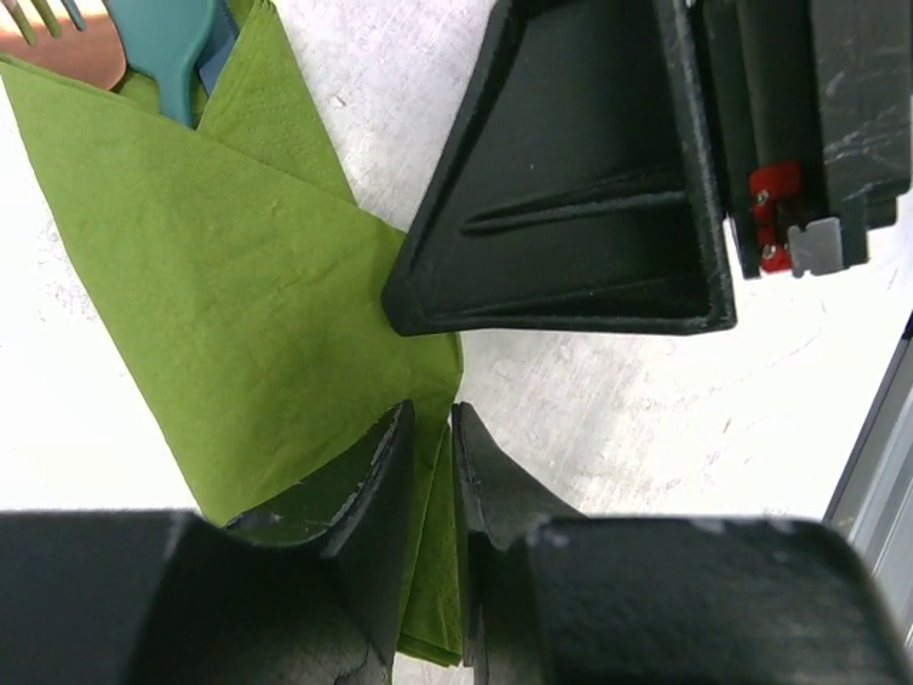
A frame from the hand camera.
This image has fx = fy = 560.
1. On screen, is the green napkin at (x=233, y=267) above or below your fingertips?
Above
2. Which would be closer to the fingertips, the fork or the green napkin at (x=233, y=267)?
The green napkin
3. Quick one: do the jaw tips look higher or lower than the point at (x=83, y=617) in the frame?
Higher
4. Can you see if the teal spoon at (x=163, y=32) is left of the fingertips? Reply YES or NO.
YES
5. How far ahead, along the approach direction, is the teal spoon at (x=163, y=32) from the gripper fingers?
2.7 in
